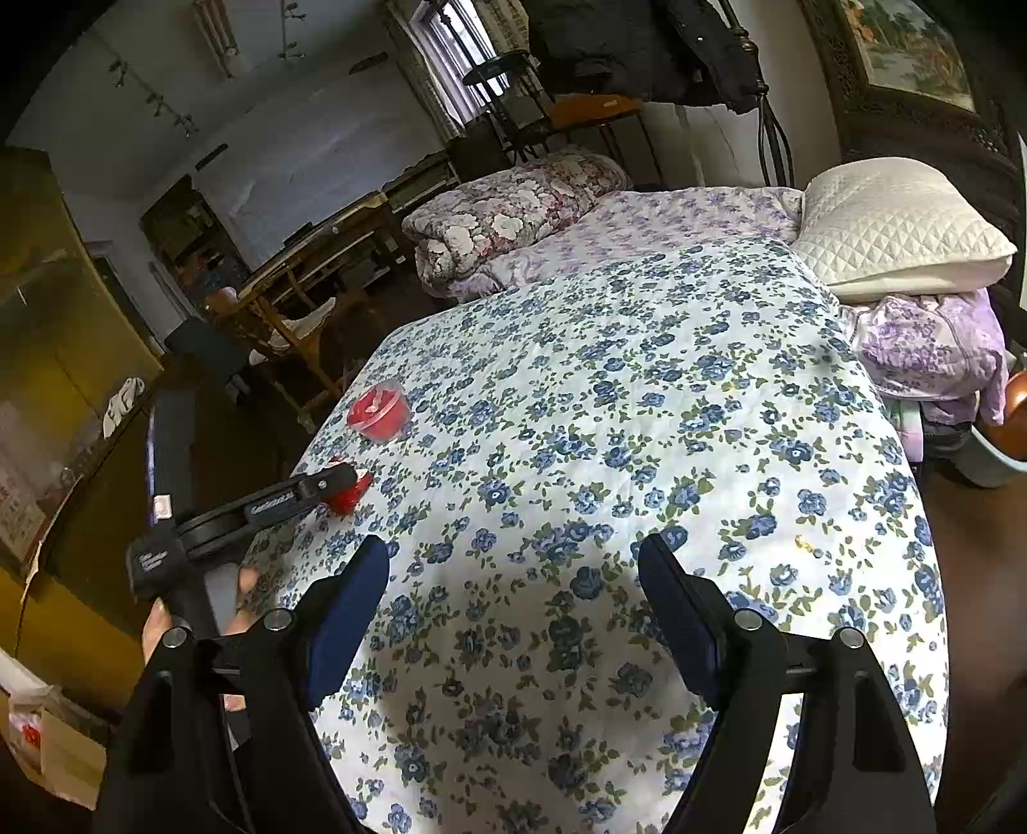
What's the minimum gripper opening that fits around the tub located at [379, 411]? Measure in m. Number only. 0.048
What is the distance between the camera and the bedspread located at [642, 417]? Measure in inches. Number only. 8.6
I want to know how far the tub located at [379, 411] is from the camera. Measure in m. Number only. 0.301
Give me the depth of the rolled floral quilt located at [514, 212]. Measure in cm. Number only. 114.1
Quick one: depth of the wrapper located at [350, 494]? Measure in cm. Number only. 26.8
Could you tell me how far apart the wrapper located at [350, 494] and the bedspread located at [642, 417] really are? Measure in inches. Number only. 8.1
